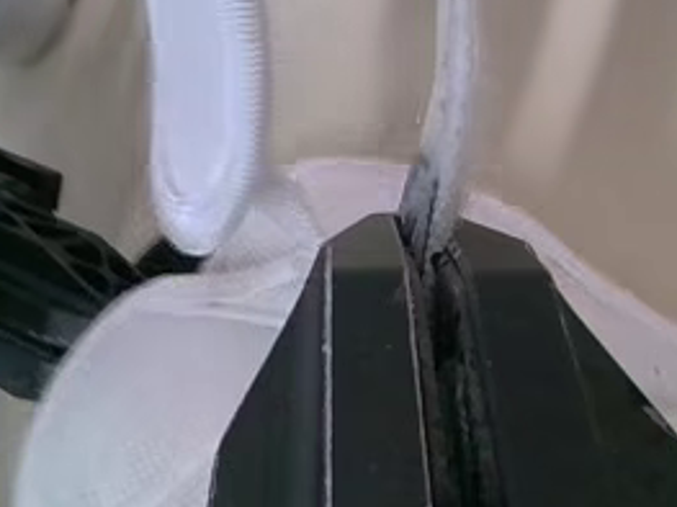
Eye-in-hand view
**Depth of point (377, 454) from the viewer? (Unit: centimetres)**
about 6.6 centimetres

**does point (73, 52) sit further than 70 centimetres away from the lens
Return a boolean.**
false

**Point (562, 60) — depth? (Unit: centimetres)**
about 16.3 centimetres

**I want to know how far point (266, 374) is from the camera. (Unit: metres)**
about 0.075 metres

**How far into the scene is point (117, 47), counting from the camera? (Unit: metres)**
about 0.283 metres

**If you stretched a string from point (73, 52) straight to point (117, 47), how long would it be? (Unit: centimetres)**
about 2.8 centimetres

